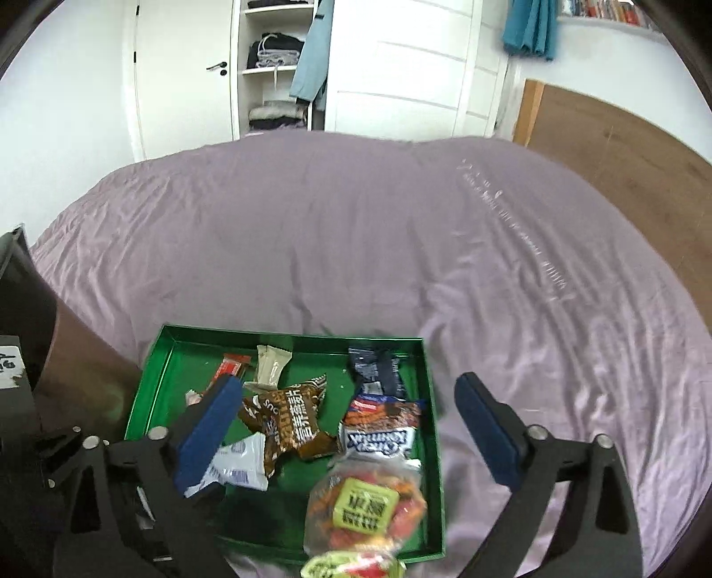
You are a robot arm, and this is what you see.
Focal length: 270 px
### Depth of the green tray near (147, 400) from the viewer?
Maybe 8.7 inches.

### Can you tell if the spot at (172, 286) is closer to the camera than the spot at (574, 236)?
Yes

### Locate the purple bedsheet and estimate the distance from the camera (inches).
(356, 245), 15.8 inches

### I want to know how far the silver-white pack near (236, 467) is from the camera.
Roughly 6.7 inches from the viewpoint.

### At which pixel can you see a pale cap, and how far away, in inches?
I don't see the pale cap anywhere in the frame.

